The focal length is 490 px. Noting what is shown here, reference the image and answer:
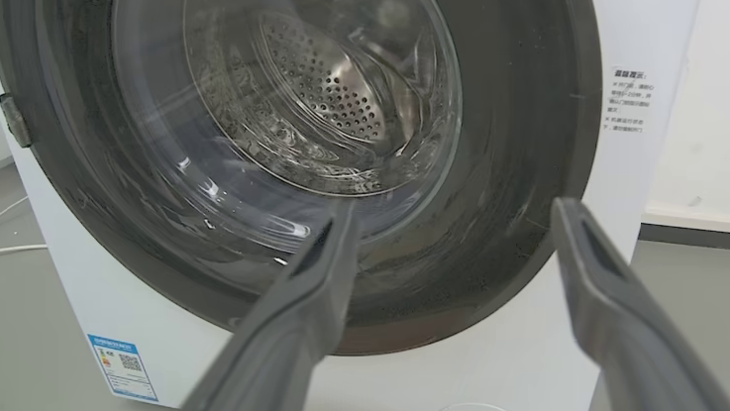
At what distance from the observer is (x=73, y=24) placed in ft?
1.428

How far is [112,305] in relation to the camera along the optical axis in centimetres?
63.6

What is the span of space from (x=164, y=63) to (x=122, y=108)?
0.179ft

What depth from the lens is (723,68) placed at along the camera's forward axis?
80.0 cm

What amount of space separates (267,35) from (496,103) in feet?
0.747

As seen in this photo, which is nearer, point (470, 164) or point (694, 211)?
point (470, 164)

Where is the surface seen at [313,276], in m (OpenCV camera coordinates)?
(-0.010, 0.014, 0.098)

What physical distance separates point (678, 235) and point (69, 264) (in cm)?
108.8

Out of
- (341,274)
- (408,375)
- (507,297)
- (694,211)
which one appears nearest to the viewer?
(341,274)

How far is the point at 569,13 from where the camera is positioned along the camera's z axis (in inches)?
10.95

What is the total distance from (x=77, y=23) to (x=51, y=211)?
23.4cm

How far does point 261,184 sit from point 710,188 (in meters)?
0.910

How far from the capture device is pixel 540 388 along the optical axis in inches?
19.83

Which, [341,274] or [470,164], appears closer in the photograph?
[341,274]

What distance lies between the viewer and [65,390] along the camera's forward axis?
800 mm

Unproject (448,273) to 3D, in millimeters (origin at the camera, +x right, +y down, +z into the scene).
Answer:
(71, 58, 418)

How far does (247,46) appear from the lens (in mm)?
467

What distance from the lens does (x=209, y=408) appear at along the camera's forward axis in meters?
0.076

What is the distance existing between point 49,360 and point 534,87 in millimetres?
879

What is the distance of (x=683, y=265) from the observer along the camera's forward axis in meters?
0.932

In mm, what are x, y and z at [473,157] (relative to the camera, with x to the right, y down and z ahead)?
(83, -37, 369)

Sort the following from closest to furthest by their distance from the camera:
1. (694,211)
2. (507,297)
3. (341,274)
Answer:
1. (341,274)
2. (507,297)
3. (694,211)

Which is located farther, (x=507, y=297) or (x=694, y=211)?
(x=694, y=211)
